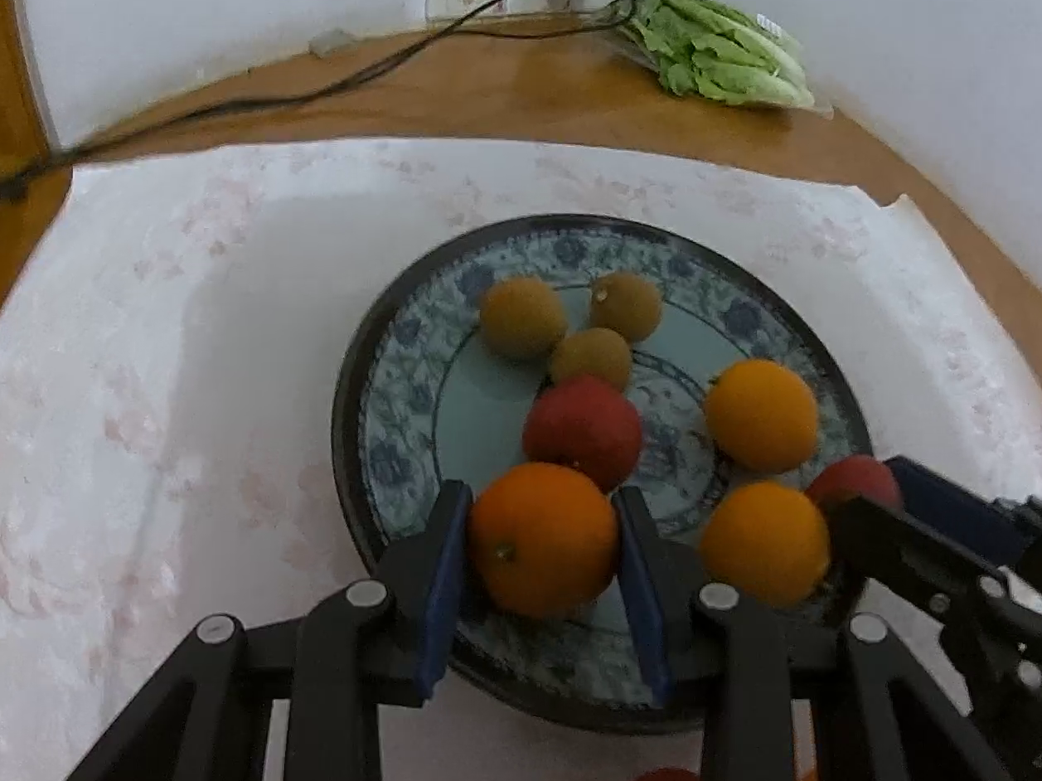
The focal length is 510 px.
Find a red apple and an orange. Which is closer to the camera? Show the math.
Red apple: pixel (582, 424), depth ≈ 12.4 cm
Orange: pixel (540, 526), depth ≈ 10.1 cm
Depths: 10.1 < 12.4
Closer to the camera: orange
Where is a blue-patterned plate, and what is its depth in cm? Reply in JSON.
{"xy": [430, 409], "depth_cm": 14.5}
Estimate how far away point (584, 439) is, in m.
0.123
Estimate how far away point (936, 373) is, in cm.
21.0
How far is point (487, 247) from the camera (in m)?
0.176
